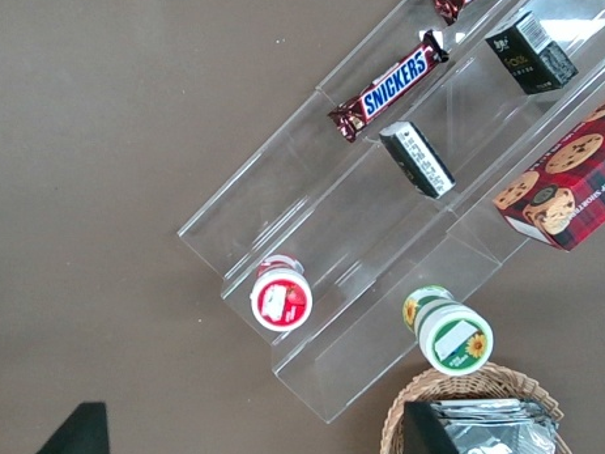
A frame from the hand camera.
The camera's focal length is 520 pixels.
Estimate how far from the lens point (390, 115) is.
0.572 metres
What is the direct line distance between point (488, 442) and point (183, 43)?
0.556 metres
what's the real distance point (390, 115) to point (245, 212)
0.196 metres
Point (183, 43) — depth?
0.567 metres
